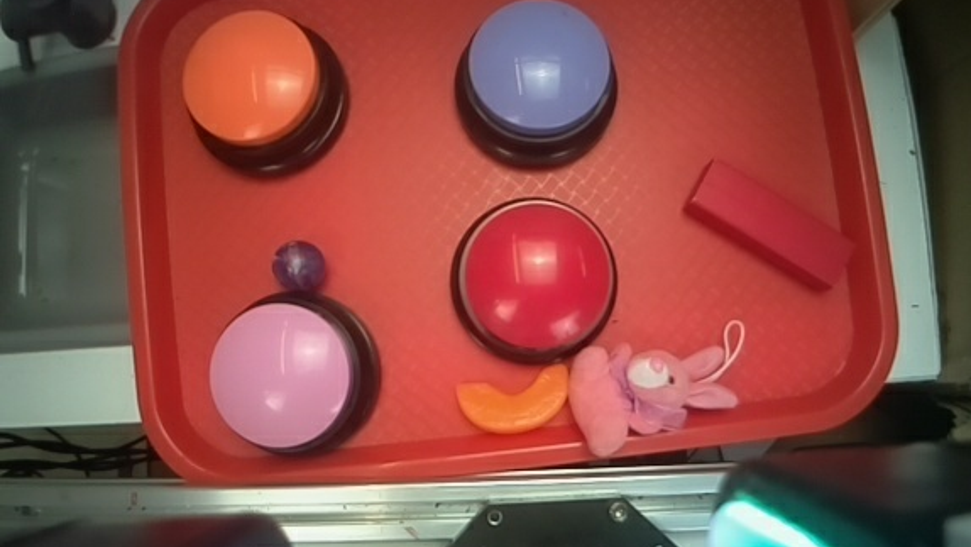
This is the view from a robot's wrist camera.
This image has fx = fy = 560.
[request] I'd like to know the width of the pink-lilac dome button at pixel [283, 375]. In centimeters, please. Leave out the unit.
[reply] 7.9
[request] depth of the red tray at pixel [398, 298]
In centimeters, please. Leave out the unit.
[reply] 29.7
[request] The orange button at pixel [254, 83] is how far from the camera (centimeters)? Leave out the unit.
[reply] 26.1
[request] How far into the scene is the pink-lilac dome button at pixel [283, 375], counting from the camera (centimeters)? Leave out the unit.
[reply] 26.1
